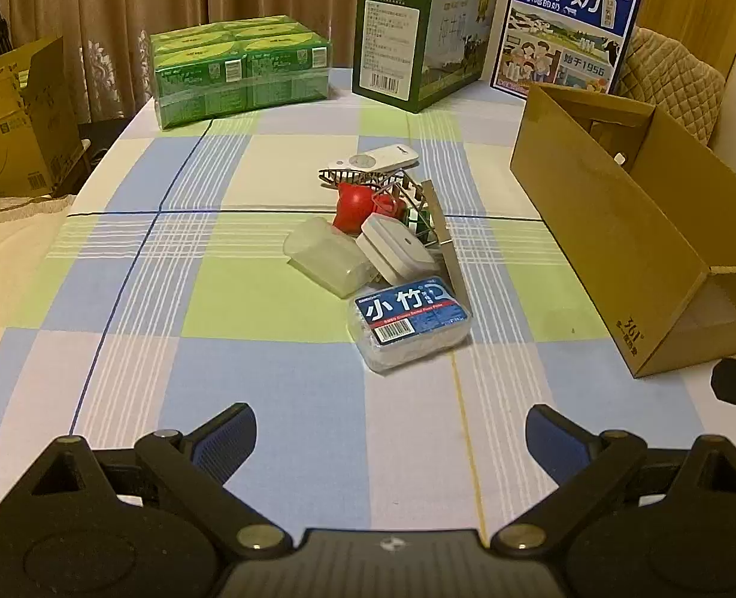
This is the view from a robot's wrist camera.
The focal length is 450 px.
What's the depth of the spot at pixel (485,289) in this frame?
a: 16 inches b: 10 inches c: 6 inches d: 26 inches
-> a: 16 inches
Relative to the camera, is the spot at pixel (87,479) nearer than the spot at pixel (692,107)?
a: No b: Yes
-> b: Yes
Tell me if the spot at pixel (333,324) is farther away than the spot at pixel (451,436).
a: Yes b: No
-> a: Yes
Estimate how far from the lens the spot at pixel (657,134) is.
a: 13 inches b: 9 inches c: 6 inches d: 20 inches
-> d: 20 inches
depth from camera for the spot at pixel (512,361)
a: 23 inches b: 14 inches
-> b: 14 inches
